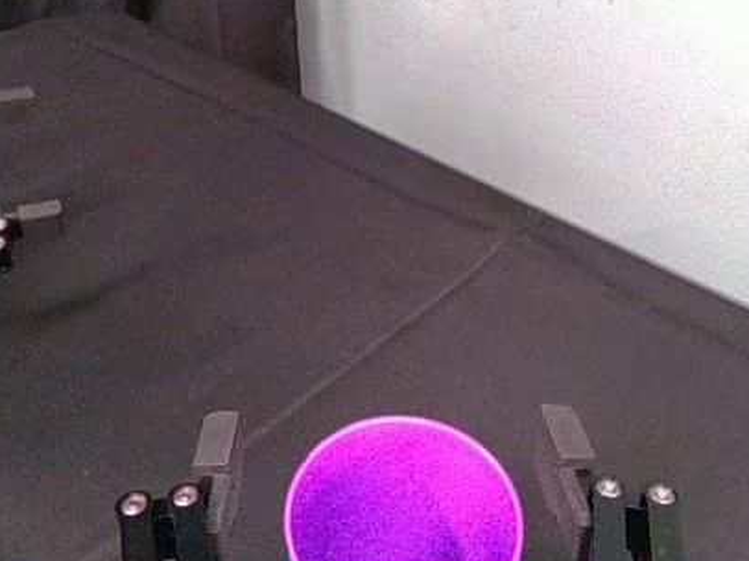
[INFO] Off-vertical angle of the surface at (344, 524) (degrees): 14
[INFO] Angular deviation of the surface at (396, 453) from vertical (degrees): 10
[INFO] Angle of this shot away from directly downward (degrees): 49
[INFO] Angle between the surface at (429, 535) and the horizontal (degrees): 73
